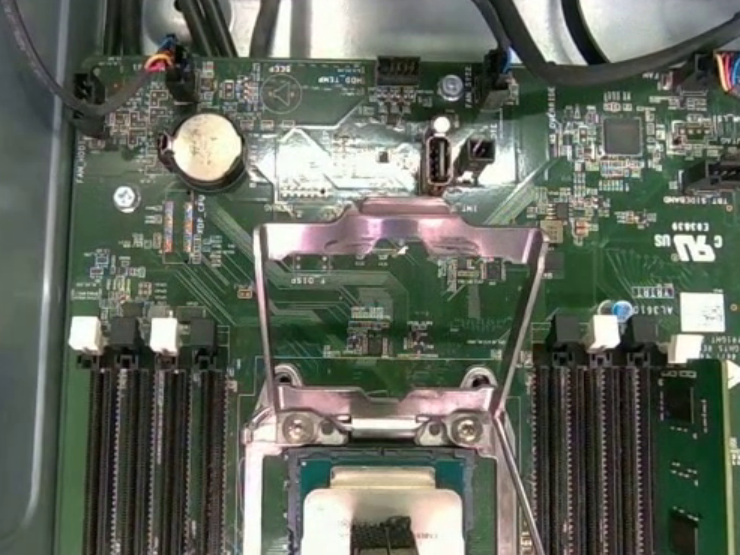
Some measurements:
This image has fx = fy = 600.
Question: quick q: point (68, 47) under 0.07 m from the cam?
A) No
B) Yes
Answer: A

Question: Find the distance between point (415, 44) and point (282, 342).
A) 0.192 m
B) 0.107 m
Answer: B

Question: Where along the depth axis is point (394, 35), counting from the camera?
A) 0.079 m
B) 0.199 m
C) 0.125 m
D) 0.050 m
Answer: B

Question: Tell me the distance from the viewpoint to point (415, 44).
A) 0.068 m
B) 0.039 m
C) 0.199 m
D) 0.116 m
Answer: C

